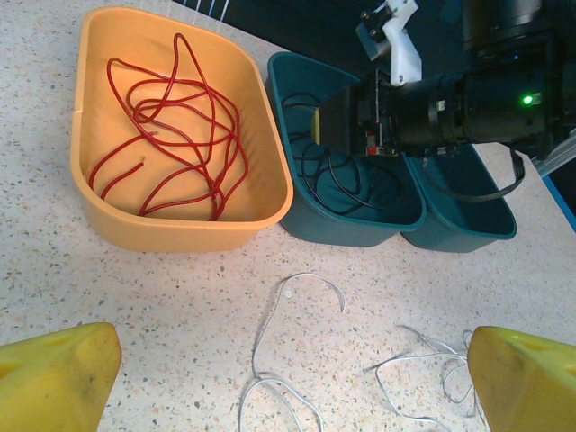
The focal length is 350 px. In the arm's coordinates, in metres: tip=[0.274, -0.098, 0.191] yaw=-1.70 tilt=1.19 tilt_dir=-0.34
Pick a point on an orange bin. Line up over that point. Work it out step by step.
Orange bin: pixel (132, 35)
Where the gripper would land: (161, 426)
Gap right in the picture ≈ -0.112 m
Gap up in the picture ≈ 0.321 m
Picture right, in the arm's axes = (cos(yaw), sin(yaw)) = (cos(-1.70), sin(-1.70)) = (-0.129, -0.992)
Picture up, in the arm's axes = (-sin(yaw), cos(yaw)) = (0.992, -0.129)
Move = gap right × picture right + gap up × picture up = -0.112 × (-0.129, -0.992) + 0.321 × (0.992, -0.129) = (0.333, 0.070) m
Target = tip + move = (0.274, -0.098) + (0.333, 0.070) = (0.607, -0.028) m
Distance to move = √(0.333² + 0.070²) = 0.340 m
Lined up before the move (within 0.02 m)? 0.340 ≥ 0.02, so no
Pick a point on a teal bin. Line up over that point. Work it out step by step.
Teal bin: pixel (384, 182)
Where the gripper would land: (161, 426)
Gap right in the picture ≈ 0.198 m
Gap up in the picture ≈ 0.265 m
Picture right, in the arm's axes = (cos(yaw), sin(yaw)) = (cos(-1.70), sin(-1.70)) = (-0.129, -0.992)
Picture up, in the arm's axes = (-sin(yaw), cos(yaw)) = (0.992, -0.129)
Move = gap right × picture right + gap up × picture up = 0.198 × (-0.129, -0.992) + 0.265 × (0.992, -0.129) = (0.237, -0.231) m
Target = tip + move = (0.274, -0.098) + (0.237, -0.231) = (0.511, -0.329) m
Distance to move = √(0.237² + (-0.231)²) = 0.331 m
Lined up before the move (within 0.02 m)? 0.331 ≥ 0.02, so no
